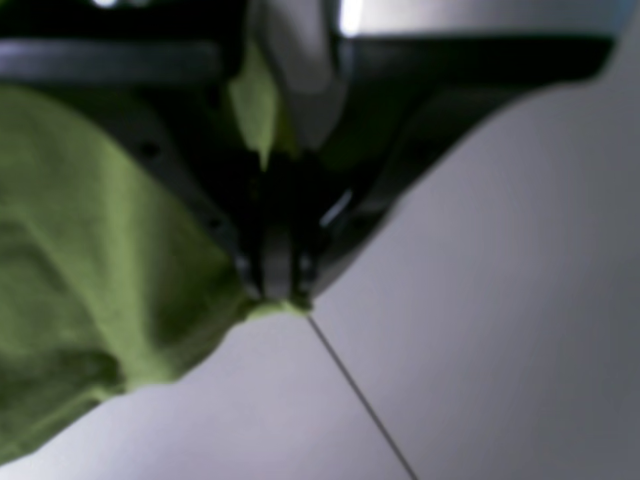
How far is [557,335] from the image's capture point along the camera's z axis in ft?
0.397

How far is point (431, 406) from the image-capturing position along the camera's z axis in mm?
122

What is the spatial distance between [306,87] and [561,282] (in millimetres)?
100

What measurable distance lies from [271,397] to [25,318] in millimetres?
85

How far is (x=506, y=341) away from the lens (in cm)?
12.1

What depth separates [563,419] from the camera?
12.4 centimetres

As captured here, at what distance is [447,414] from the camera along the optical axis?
122 mm

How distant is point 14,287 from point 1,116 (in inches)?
2.13

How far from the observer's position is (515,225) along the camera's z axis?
117 millimetres

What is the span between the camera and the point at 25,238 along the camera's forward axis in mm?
107

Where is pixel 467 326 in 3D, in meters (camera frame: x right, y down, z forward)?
(0.048, 0.028, 0.120)

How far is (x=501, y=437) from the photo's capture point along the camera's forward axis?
12.4cm

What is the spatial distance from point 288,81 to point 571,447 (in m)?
0.150

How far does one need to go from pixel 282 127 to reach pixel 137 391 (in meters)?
0.103

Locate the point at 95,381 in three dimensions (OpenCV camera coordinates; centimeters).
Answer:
(-7.5, 4.7, 11.2)

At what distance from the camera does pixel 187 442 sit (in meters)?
0.120

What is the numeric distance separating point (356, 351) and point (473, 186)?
6.6 centimetres

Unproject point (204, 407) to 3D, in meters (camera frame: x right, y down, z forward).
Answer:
(-0.041, 0.059, 0.119)
